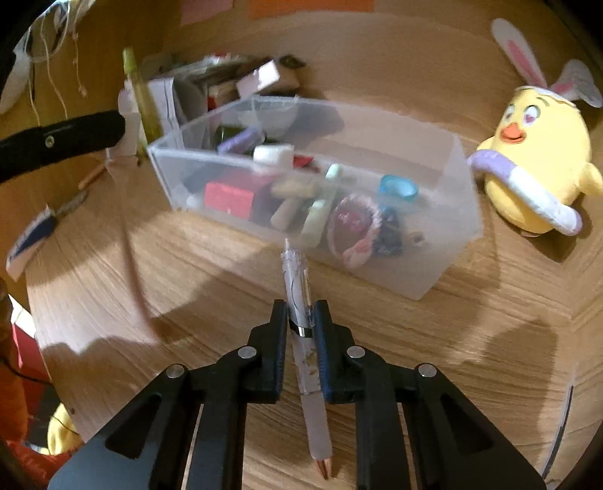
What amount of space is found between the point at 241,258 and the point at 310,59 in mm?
327

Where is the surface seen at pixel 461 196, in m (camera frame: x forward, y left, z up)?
(0.123, -0.108, 0.036)

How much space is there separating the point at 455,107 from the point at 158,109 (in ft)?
1.49

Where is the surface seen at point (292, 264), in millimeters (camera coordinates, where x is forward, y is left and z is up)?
(126, 3, -8)

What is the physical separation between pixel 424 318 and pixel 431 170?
0.542ft

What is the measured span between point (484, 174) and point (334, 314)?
0.737 ft

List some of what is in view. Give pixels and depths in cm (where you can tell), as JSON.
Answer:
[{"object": "translucent pen", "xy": [297, 286], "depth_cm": 12.0}, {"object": "clear plastic bin", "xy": [463, 196]}]

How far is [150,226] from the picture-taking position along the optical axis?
214 mm

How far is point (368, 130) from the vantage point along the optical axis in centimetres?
22.0

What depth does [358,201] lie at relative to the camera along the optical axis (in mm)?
112

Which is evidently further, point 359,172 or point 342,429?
point 359,172

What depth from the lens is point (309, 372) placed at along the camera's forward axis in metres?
0.10

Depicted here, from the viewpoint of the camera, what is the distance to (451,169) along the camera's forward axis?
17.3cm

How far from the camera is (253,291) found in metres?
0.16

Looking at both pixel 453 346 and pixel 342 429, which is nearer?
pixel 342 429

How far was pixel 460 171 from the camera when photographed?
0.14 m

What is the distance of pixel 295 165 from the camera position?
24.2cm

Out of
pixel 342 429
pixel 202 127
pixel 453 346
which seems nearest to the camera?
pixel 342 429
